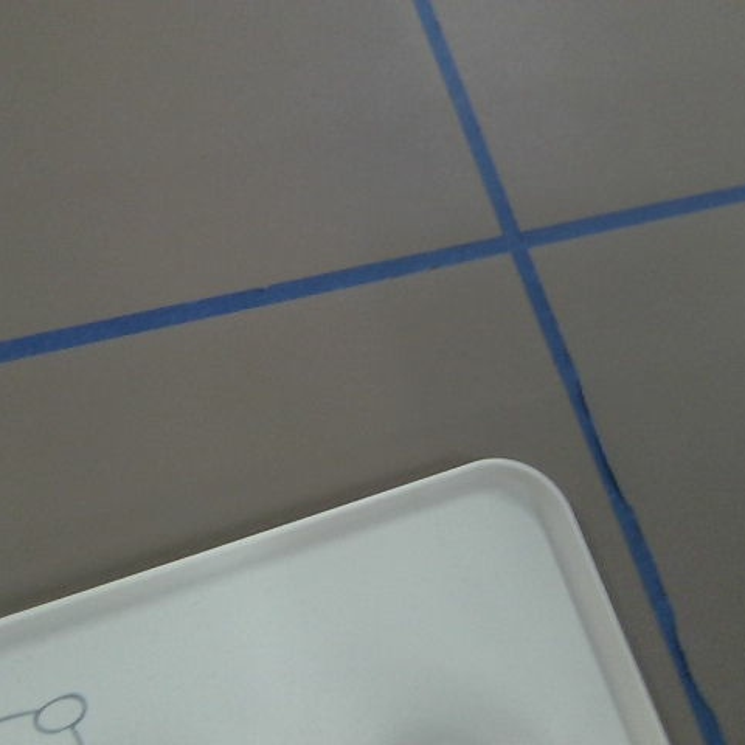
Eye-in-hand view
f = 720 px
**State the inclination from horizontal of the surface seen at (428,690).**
approximately 0°

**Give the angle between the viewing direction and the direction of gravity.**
approximately 20°

